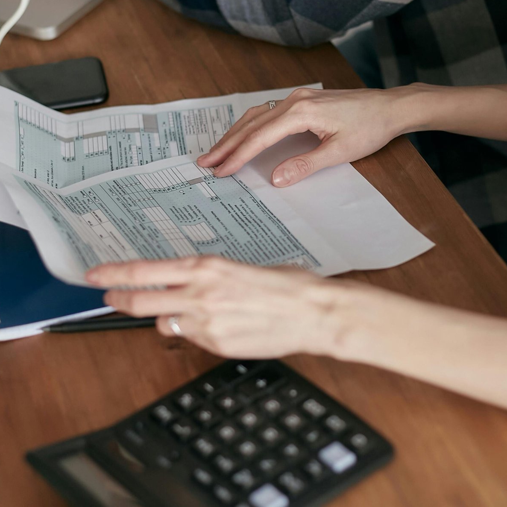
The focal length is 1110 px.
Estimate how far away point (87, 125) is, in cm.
87.4
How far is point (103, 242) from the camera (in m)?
0.735
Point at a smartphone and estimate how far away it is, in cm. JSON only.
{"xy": [25, 82], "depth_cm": 90.5}
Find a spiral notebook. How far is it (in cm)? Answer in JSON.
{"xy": [18, 282], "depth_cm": 72.6}
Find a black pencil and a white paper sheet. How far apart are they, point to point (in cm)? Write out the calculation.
Black pencil: at (100, 324), depth ≈ 70.9 cm
White paper sheet: at (308, 200), depth ≈ 79.8 cm
Offset in the image plane ≈ 15.8 cm
Depth offset = 79.8 − 70.9 = 8.9 cm
Total distance = √(offset in the image plane² + depth offset²) = √(15.8² + 8.9²) = 18.1 cm
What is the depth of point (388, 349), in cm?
66.3
